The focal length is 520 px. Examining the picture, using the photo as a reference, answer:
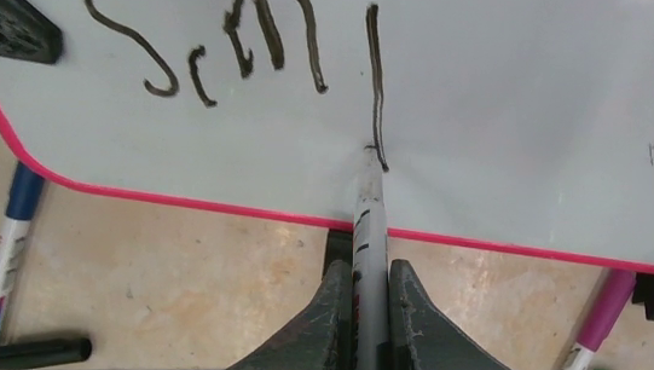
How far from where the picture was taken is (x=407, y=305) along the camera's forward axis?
9.9cm

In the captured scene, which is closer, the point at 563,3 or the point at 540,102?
the point at 563,3

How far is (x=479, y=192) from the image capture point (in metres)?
0.195

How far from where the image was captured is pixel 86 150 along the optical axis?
212 millimetres

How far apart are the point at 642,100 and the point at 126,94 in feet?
0.549

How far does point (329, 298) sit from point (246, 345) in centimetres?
16.6

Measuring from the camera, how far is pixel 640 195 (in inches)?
7.13

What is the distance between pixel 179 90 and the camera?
18.0cm

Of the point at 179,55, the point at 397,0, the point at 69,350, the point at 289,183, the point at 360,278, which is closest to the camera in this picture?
the point at 360,278

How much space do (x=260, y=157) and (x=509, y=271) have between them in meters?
0.133

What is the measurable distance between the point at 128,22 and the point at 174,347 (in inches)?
6.23

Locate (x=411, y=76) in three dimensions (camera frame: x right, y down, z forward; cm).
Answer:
(2.6, -3.3, 15.9)

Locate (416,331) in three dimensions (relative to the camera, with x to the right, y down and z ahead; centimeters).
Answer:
(1.5, 2.5, 8.7)

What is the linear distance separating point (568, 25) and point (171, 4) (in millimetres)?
111

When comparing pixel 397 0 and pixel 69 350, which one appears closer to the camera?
pixel 397 0

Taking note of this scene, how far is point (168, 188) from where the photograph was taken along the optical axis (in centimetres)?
22.3

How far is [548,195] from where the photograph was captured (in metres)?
0.189

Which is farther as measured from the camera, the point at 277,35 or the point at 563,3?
the point at 277,35

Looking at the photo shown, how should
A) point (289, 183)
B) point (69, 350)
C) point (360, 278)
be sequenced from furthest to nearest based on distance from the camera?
point (69, 350)
point (289, 183)
point (360, 278)

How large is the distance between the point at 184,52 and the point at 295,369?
122mm

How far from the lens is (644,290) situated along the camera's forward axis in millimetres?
229

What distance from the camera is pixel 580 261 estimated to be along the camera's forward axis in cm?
22.0

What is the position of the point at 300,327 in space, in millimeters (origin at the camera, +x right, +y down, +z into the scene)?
(-4, 25, 91)
